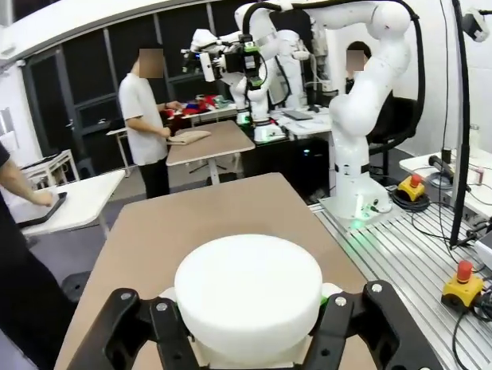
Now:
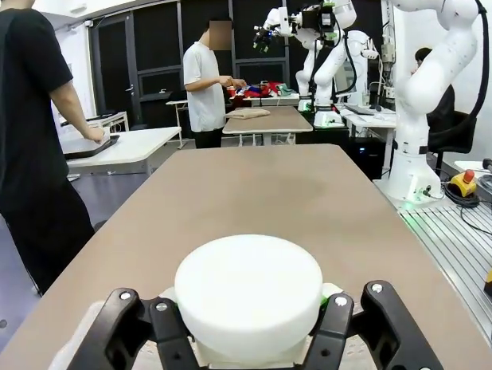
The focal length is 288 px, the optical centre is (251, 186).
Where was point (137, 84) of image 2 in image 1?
[76, 118]
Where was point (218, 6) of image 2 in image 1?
[145, 27]
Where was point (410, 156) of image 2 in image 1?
[352, 177]
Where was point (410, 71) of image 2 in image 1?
[344, 62]
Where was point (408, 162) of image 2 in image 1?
[351, 182]
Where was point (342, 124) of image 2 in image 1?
[283, 135]
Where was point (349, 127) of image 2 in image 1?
[290, 137]
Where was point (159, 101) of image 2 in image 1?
[100, 132]
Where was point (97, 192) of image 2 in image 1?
[56, 238]
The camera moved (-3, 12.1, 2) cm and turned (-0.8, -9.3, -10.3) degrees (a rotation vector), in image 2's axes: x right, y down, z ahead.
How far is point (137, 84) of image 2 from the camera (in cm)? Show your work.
In image 1: (76, 118)
Lens distortion: too large to triangulate
Depth by eye: about 497.6 cm
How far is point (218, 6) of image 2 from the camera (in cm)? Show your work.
In image 1: (145, 27)
Lens distortion: too large to triangulate
Depth by eye: about 440.1 cm
